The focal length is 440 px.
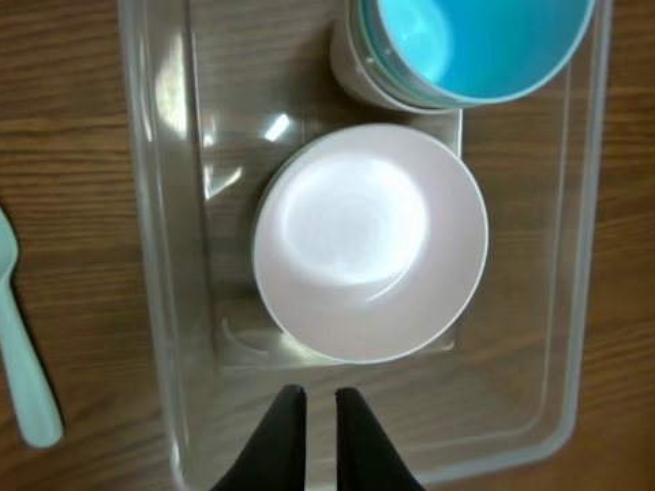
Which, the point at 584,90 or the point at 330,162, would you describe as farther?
the point at 584,90

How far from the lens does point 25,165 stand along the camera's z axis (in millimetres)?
237

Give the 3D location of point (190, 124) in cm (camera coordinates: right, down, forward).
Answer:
(-7.7, -6.8, 24.8)

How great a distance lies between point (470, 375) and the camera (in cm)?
30.9

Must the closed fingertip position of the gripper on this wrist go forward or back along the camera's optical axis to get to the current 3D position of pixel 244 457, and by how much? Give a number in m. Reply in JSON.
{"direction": "back", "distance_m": 0.031}

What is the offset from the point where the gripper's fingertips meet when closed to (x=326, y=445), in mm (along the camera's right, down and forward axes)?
(1, 102, 204)

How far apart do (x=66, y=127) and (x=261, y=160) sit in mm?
106

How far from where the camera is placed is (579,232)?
11.98 inches

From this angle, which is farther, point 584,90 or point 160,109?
point 584,90

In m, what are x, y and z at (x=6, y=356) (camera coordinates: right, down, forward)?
(-0.181, 0.062, 0.245)

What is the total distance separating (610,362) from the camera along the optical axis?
32.9cm

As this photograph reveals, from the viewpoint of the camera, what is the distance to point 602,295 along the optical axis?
0.317 m

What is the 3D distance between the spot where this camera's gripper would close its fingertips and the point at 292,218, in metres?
0.156

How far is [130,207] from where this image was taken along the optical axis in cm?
25.1

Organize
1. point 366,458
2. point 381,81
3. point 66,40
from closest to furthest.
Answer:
1. point 366,458
2. point 381,81
3. point 66,40

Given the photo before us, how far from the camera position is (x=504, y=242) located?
11.63 inches

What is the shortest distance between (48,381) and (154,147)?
0.500ft

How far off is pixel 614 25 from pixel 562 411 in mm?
267

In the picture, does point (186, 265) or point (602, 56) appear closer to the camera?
point (186, 265)

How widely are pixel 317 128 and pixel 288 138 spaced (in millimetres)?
18

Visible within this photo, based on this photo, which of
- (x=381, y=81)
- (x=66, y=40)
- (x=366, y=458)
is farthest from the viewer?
(x=66, y=40)

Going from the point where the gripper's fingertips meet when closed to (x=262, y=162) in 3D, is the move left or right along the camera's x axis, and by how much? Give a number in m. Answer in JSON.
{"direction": "left", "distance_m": 0.036}

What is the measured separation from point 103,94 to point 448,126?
0.200 metres

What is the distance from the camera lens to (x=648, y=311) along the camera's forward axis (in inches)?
12.86

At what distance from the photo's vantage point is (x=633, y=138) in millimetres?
299

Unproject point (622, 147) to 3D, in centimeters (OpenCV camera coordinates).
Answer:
(19.9, -6.6, 29.9)

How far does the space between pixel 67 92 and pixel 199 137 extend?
72 millimetres
